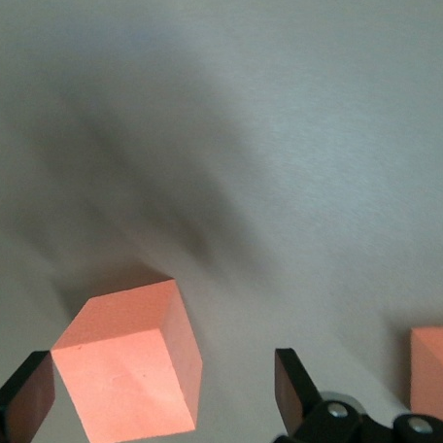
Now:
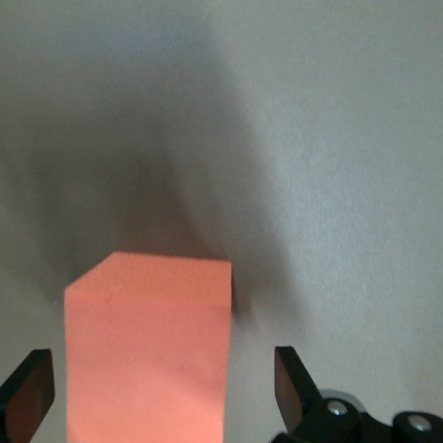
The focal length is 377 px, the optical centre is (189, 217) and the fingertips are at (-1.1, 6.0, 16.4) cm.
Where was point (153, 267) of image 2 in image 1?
[115, 305]
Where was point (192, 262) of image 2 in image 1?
[145, 290]
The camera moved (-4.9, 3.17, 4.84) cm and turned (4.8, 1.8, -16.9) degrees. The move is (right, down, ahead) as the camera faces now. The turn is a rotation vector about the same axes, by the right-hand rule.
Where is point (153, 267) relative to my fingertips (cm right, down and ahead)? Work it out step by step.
Same point in image 1: (115, 305)
Lens distortion: small
Without the rotation = (115, 305) rotated by (-4.8, -1.8, 16.9) degrees = (73, 311)
Parallax in x = 73 - 153 = -80 px
Pixels from centre = 73 - 189 = -116 px
Depth = (focal length × move right - pixels from centre × move ahead) / parallax = (377 × (-4.9) - (-116) × 4.84) / (-80) = (-1847.3 - (-561.44)) / (-80) = -1285.86 / (-80) = 16.1 cm
Right of the camera = (x - centre x) × depth / focal length = (153 - 189) × 16.1 / 377 = -1.5 cm
Down from the camera = (y - centre y) × depth / focal length = (267 - 217) × 16.1 / 377 = 2.1 cm
From the fingertips = (right, down, depth) - fingertips = (-1.5, 2.1, 16.1) - (-1.1, 6.0, 16.4) = (-0.4, -3.9, -0.3) cm
Between the fingers? no
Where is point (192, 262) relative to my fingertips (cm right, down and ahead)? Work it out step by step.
Same point in image 1: (145, 290)
Lens distortion: small
Without the rotation = (145, 290) rotated by (-4.8, -1.8, 16.9) degrees = (108, 305)
Parallax in x = 108 - 192 = -84 px
Pixels from centre = 108 - 189 = -81 px
Depth = (focal length × move right - pixels from centre × move ahead) / parallax = (377 × (-4.9) - (-81) × 4.84) / (-84) = (-1847.3 - (-392.04)) / (-84) = -1455.26 / (-84) = 17.3 cm
Right of the camera = (x - centre x) × depth / focal length = (192 - 189) × 17.3 / 377 = 0.1 cm
Down from the camera = (y - centre y) × depth / focal length = (262 - 217) × 17.3 / 377 = 2.1 cm
From the fingertips = (right, down, depth) - fingertips = (0.1, 2.1, 17.3) - (-1.1, 6.0, 16.4) = (1.2, -3.9, 0.9) cm
Between the fingers? no
